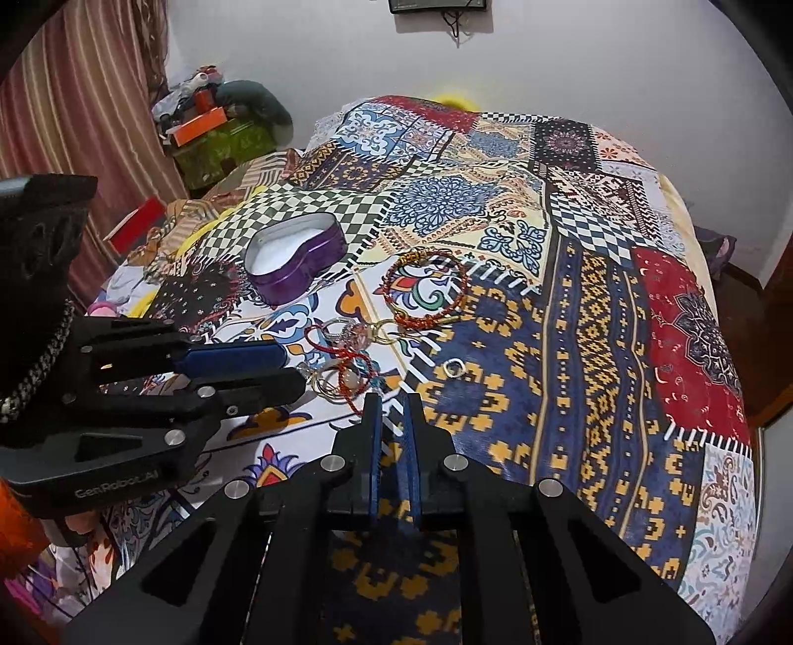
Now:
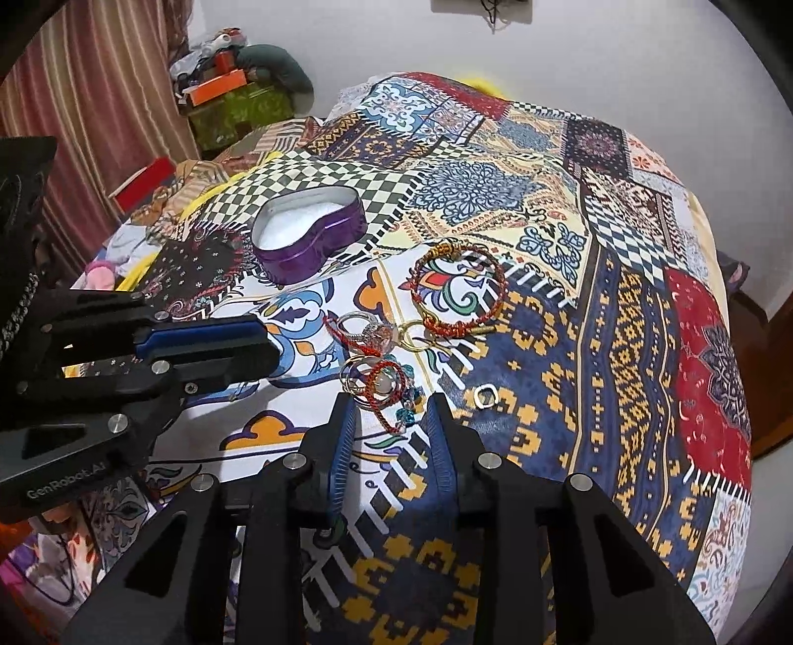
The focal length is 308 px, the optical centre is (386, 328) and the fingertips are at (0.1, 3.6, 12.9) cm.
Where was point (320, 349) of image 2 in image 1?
[309, 349]
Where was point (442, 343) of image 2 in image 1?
[413, 334]
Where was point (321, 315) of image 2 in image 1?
[309, 322]
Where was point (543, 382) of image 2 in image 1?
[506, 356]
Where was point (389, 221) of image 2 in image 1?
[366, 240]
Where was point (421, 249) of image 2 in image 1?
[392, 259]
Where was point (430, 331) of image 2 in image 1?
[402, 325]
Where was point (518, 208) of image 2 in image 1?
[480, 212]
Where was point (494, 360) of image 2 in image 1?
[460, 342]
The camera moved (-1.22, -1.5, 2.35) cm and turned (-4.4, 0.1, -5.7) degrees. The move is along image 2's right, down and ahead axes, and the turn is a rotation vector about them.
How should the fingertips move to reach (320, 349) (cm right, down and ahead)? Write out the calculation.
Match in image 1: (309, 349)
Lens distortion: small
With the camera's turn undone = (309, 349) rotated by (4.4, -0.1, 5.7) degrees = (308, 318)
Shift in y = 318 - 349 = -31 px
Pixels from centre = 318 - 328 = -10 px
Depth = (focal length * move down - pixels from centre * move ahead) / shift = (308 * (-1.5) - (-10) * 2.35) / (-31) = (-462 - (-23.5)) / (-31) = -438.5 / (-31) = 14.1 cm
Right of the camera = (x - centre x) * depth / focal length = (320 - 386) * 14.1 / 308 = -3.0 cm
Down from the camera = (y - centre y) * depth / focal length = (349 - 328) * 14.1 / 308 = 1.0 cm
Offset = (right, down, depth) - fingertips = (-3.0, 1.0, 14.1) - (0.1, 3.6, 12.9) = (-3.1, -2.6, 1.2) cm
Between the fingers? no
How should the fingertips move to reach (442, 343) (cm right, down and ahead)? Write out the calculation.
Match in image 1: (413, 334)
Lens distortion: small
With the camera's turn undone = (413, 334) rotated by (4.4, -0.1, 5.7) degrees = (413, 313)
Shift in y = 313 - 343 = -30 px
Pixels from centre = 313 - 328 = -15 px
Depth = (focal length * move down - pixels from centre * move ahead) / shift = (308 * (-1.5) - (-15) * 2.35) / (-30) = (-462 - (-35.25)) / (-30) = -426.75 / (-30) = 14.2 cm
Right of the camera = (x - centre x) * depth / focal length = (442 - 386) * 14.2 / 308 = 2.6 cm
Down from the camera = (y - centre y) * depth / focal length = (343 - 328) * 14.2 / 308 = 0.7 cm
Offset = (right, down, depth) - fingertips = (2.6, 0.7, 14.2) - (0.1, 3.6, 12.9) = (2.5, -2.9, 1.3) cm
Between the fingers? no
